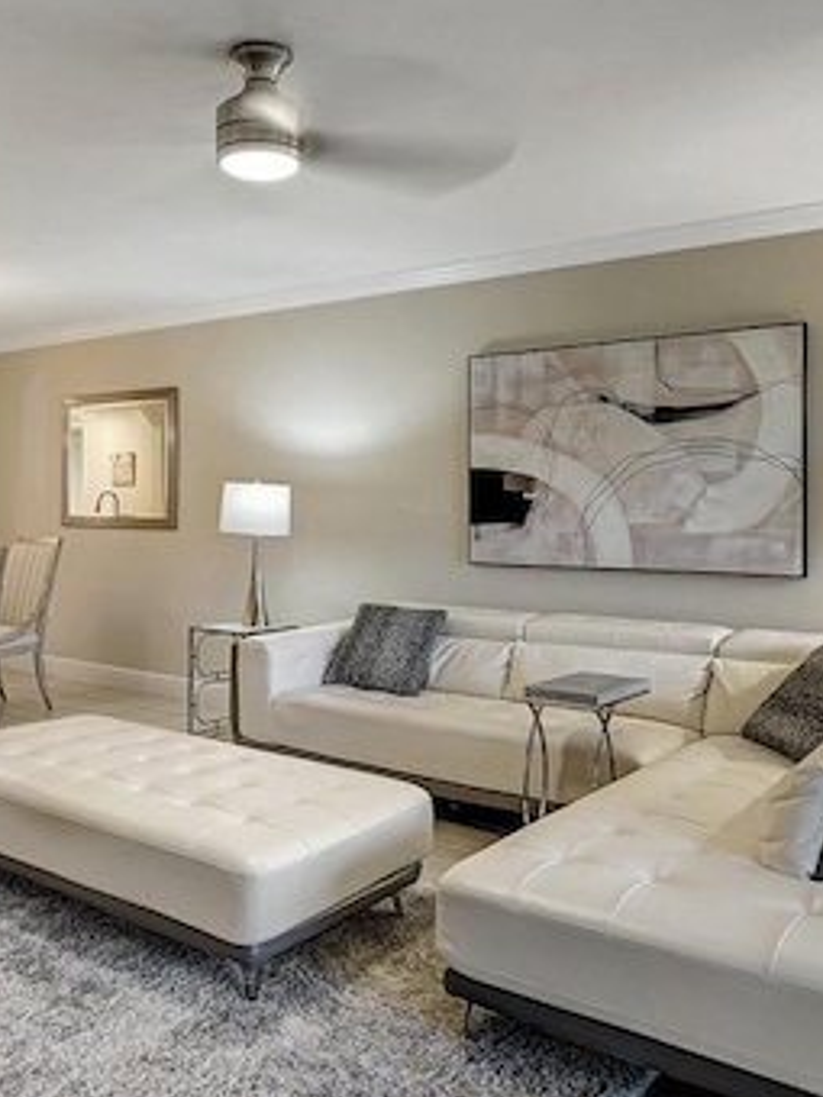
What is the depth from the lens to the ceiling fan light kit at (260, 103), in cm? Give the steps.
Opposite edges: (251, 39), (263, 183)
Actual size across the line of sight: about 38.2 cm
Apparent size = sqrt((263 - 251)^2 + (183 - 39)^2) = 144 px
Focal length: about 1010 px
Depth = focal length * actual size / apparent size = 1010 * 38.2 / 144 = 267.9 cm
